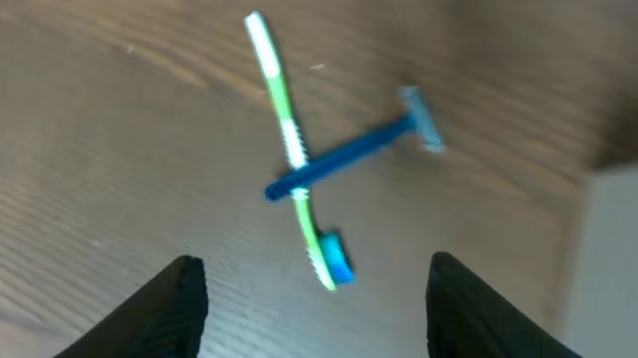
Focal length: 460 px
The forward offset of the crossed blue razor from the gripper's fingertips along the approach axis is 20 centimeters.
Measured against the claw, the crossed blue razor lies right.
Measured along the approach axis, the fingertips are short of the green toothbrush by 15 centimeters.
